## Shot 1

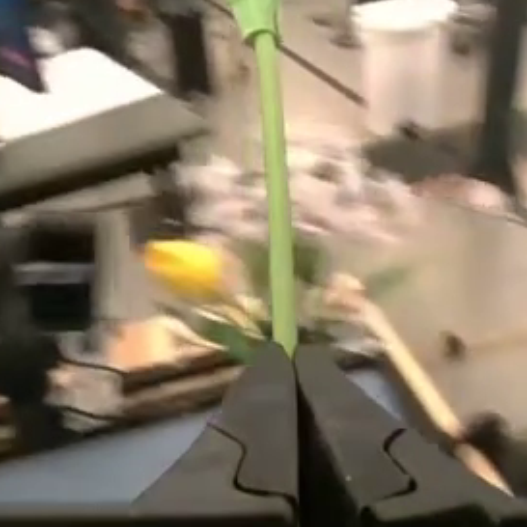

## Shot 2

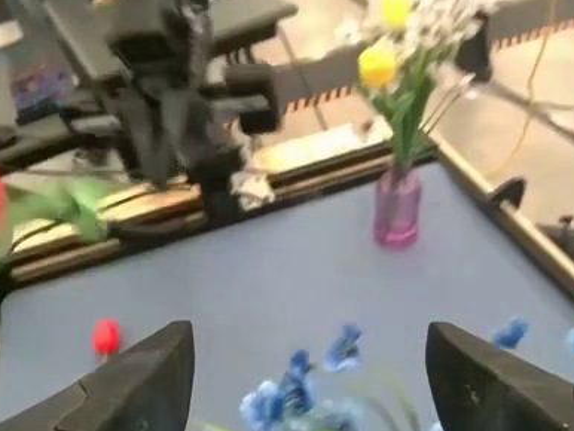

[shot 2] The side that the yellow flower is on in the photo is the right.
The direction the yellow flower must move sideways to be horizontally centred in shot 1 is right.
